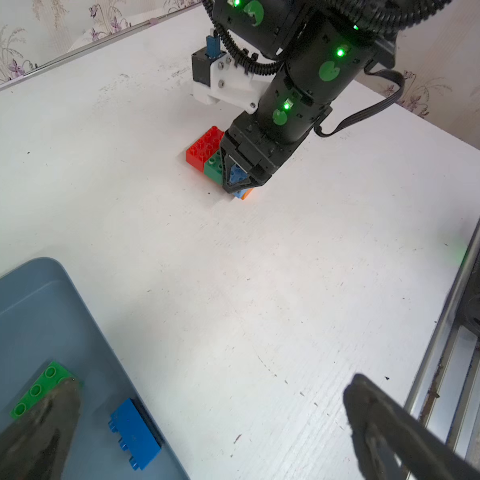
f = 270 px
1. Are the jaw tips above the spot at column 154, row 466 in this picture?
yes
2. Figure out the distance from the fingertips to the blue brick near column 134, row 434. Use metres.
0.18 metres
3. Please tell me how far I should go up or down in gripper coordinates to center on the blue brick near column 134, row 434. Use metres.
0.15 metres down
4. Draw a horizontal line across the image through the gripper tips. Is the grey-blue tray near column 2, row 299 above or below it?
above
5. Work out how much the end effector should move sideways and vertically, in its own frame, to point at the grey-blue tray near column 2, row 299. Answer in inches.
9 inches to the left, 4 inches down
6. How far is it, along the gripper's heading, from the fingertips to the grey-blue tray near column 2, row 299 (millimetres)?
162 millimetres
